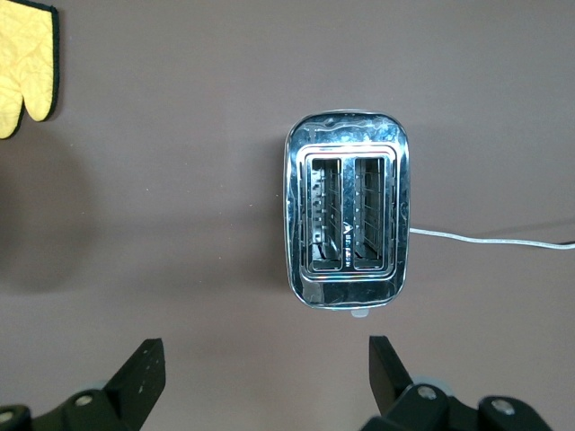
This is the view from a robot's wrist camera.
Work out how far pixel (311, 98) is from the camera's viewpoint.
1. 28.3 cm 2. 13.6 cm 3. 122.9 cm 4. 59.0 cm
4
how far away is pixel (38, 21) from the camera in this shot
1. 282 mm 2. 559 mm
2
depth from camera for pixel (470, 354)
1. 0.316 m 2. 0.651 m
2
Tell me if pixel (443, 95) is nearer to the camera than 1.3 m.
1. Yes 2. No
1
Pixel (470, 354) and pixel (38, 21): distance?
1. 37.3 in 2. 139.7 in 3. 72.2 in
1
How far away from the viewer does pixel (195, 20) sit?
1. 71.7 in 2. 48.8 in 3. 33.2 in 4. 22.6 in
4
